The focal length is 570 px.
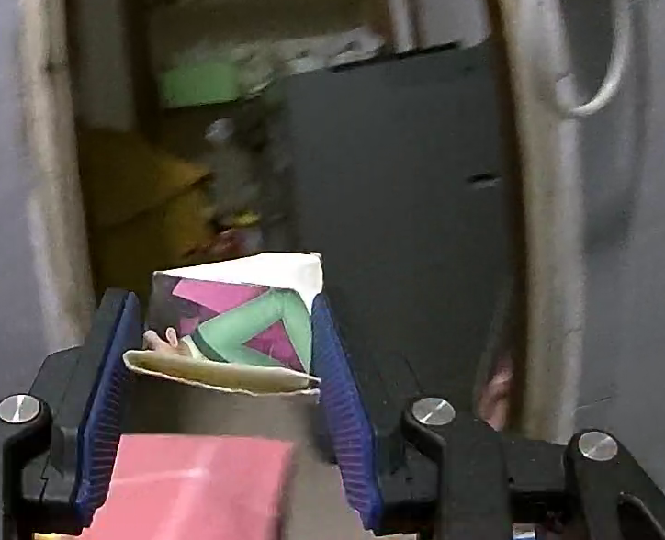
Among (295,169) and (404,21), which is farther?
(404,21)

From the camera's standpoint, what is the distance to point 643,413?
0.769 meters

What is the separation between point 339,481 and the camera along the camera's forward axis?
1.194m

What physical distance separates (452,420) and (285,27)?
6.588ft

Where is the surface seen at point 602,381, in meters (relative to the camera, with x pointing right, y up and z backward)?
(0.445, -0.198, -0.843)

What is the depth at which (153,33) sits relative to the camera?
70.26 inches

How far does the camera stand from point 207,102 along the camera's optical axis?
175.3 cm

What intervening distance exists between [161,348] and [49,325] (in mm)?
704

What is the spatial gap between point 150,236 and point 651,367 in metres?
1.366

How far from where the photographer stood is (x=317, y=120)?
1.056 meters

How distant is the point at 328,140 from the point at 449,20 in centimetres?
67.8

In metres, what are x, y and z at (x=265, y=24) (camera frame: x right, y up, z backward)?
(-0.221, 0.871, -1.868)

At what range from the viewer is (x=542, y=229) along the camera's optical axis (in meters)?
0.810

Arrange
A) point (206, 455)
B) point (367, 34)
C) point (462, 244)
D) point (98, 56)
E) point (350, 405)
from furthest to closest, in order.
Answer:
point (367, 34), point (98, 56), point (462, 244), point (206, 455), point (350, 405)

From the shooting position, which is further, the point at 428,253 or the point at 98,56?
the point at 98,56

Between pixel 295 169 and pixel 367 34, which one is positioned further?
pixel 367 34

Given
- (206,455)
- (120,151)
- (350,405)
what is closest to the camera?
(350,405)

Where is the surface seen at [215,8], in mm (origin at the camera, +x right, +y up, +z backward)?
(-400, 925, -1822)

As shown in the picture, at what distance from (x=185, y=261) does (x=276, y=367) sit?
158.8cm

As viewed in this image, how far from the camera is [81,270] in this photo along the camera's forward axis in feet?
2.474

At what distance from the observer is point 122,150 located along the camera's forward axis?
5.168 feet

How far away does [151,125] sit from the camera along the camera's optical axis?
5.915 ft

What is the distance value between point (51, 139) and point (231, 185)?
3.408ft
